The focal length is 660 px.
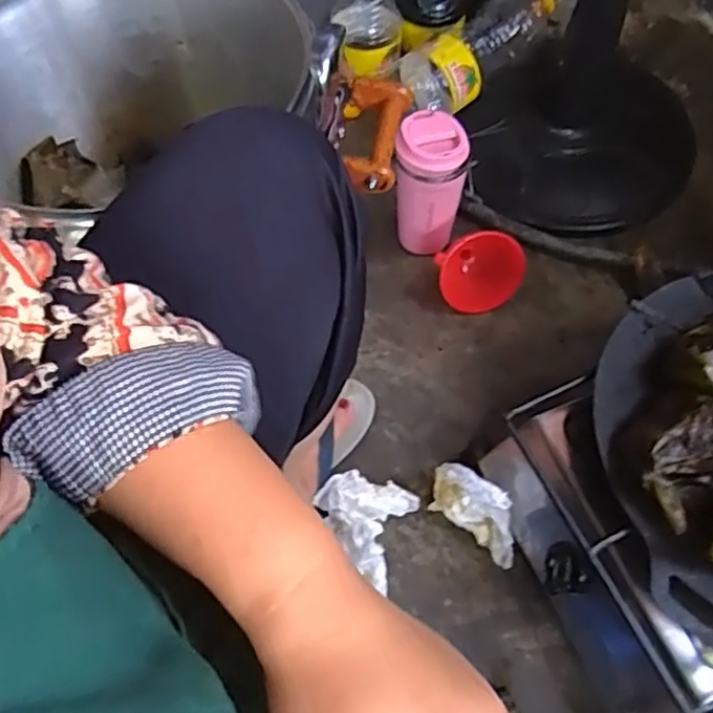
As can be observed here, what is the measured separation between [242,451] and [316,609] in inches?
2.81

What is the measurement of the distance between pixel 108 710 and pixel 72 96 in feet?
2.557

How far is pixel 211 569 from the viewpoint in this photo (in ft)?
0.851

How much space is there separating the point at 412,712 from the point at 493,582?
513 mm

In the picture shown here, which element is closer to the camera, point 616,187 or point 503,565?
point 503,565

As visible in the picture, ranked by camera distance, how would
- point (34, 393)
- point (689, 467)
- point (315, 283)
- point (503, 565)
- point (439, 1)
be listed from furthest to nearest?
point (439, 1), point (503, 565), point (689, 467), point (315, 283), point (34, 393)

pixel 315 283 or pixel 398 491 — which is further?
pixel 398 491

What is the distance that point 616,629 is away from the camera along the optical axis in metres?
0.940

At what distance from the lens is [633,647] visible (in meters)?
0.920

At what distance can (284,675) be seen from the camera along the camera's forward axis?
24.0 cm

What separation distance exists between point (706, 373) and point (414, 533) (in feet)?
1.107

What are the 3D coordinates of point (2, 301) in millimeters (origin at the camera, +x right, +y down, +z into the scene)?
(-139, -22, 261)

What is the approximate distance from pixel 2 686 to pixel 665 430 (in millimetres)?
532

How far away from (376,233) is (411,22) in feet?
1.109

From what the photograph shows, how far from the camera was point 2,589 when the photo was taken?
0.200 metres

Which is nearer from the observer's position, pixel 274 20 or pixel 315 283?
pixel 315 283

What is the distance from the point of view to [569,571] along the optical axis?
25.36 inches

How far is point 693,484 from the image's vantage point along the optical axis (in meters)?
0.578

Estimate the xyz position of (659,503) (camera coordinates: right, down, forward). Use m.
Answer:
(0.259, 0.126, 0.574)

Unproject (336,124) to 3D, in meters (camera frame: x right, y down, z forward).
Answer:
(-0.019, -0.217, 0.612)

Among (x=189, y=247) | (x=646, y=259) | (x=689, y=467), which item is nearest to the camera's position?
(x=189, y=247)

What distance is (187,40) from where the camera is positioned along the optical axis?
0.781 meters

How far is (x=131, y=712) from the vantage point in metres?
0.197
